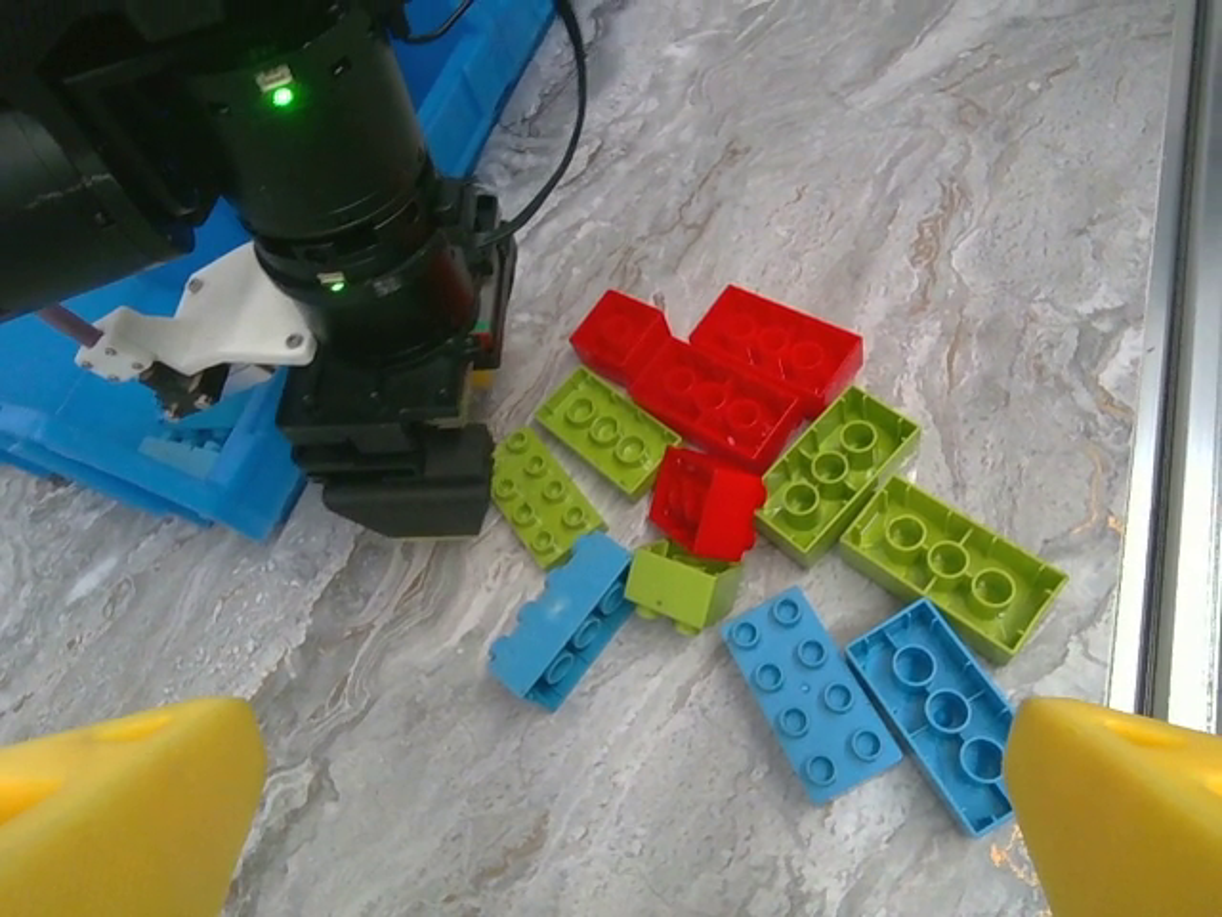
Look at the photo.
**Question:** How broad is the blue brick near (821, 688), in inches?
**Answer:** 1.3 inches

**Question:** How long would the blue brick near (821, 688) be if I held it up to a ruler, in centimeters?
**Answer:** 6.3 centimeters

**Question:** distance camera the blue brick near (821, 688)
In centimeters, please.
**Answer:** 24.2 centimeters

